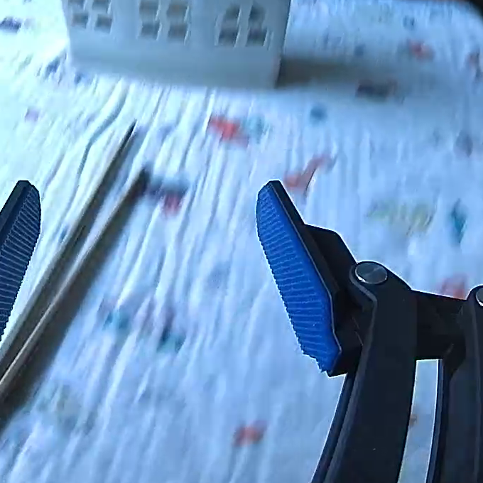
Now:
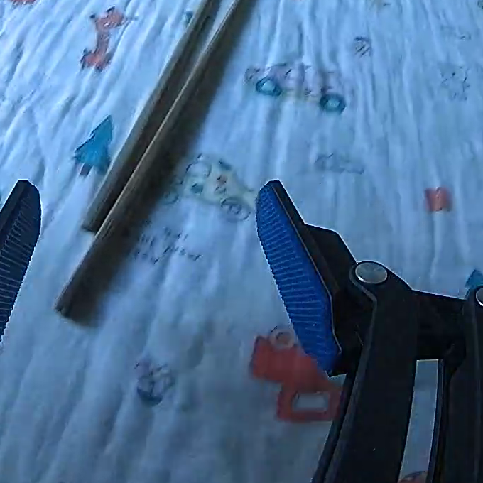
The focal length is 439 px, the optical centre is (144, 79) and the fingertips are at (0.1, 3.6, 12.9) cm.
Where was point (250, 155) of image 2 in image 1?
[86, 389]
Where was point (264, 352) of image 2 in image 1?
out of view
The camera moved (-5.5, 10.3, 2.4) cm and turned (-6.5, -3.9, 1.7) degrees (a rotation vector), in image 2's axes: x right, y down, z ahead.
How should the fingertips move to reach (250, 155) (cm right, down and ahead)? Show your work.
Same point in image 1: (86, 389)
Lens distortion: too large to triangulate
Depth by eye ≈ 17.7 cm
Right of the camera = (x - centre x) · depth / focal length = (250 - 144) · 17.7 / 439 = 4.3 cm
Down from the camera = (y - centre y) · depth / focal length = (155 - 79) · 17.7 / 439 = 3.1 cm
Offset = (right, down, depth) - fingertips = (4.3, 3.1, 17.7) - (0.1, 3.6, 12.9) = (4.2, -0.5, 4.8) cm
Would the fingertips close on that exact spot? no
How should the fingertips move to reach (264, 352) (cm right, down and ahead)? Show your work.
Same point in image 1: out of view, so can't triangulate
Depth by eye ≈ 12.0 cm
Right of the camera ≈ 3.9 cm
Down from the camera ≈ 9.0 cm
Offset = (right, down, depth) - fingertips = (3.9, 9.0, 12.0) - (0.1, 3.6, 12.9) = (3.8, 5.4, -0.9) cm
Would the fingertips close on that exact spot? no
